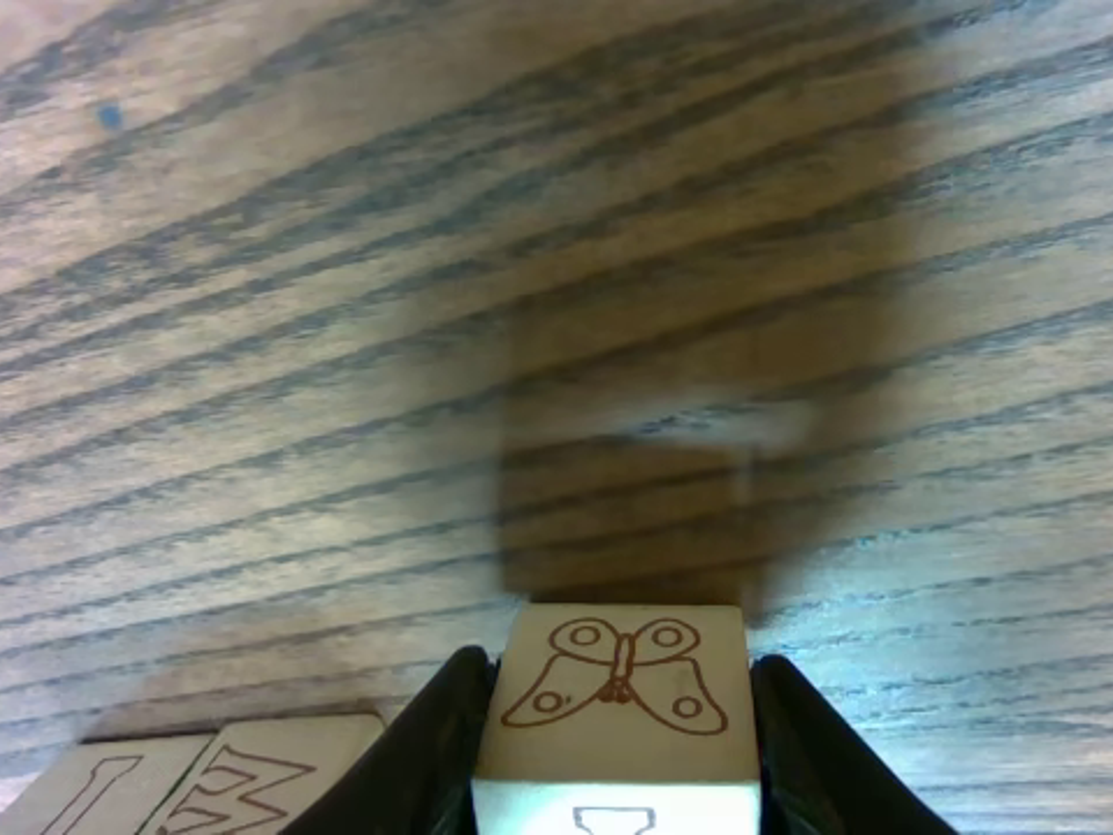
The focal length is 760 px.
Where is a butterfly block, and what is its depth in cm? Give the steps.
Position in the image: (617, 754)
Edge pixels: (488, 720), (752, 720)
Size in pixels = 752 - 488 = 264 px
Real size ≈ 2.9 cm
Distance = focal length × real size / size in pixels = 760 × 2.9 / 264 = 8.3 cm
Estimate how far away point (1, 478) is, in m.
0.11
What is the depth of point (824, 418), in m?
0.09
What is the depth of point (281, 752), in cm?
11.6
